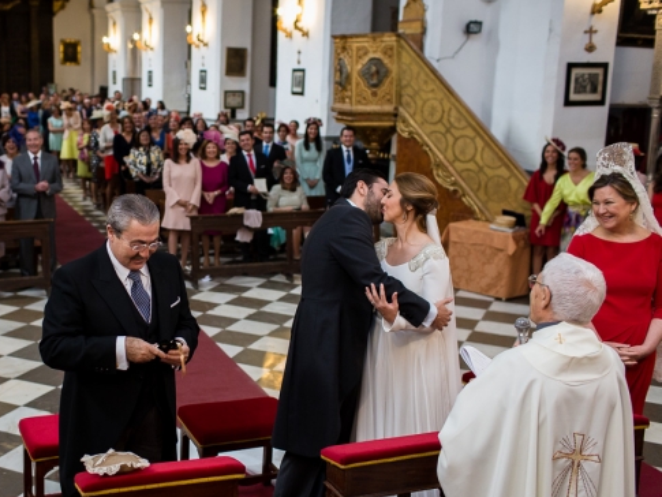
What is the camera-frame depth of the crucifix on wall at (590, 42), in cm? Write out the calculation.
Edges: (591, 25), (589, 53)
True span parallel to the image plane ≈ 34.1 cm
Span in pixels = √((591 - 589)² + (53 - 25)²) = 28 px
Focal length ≈ 870 px
Depth = focal length · true span / span in pixels = 870 · 34.1 / 28 = 1059.5 cm
